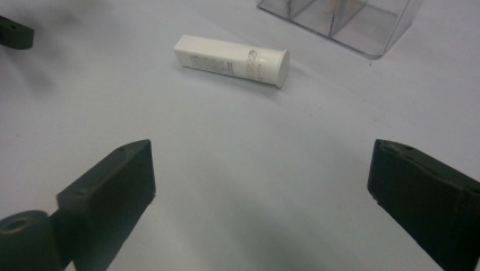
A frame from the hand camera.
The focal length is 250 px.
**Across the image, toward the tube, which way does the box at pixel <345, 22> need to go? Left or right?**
Left.

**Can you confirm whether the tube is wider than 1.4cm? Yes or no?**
Yes.

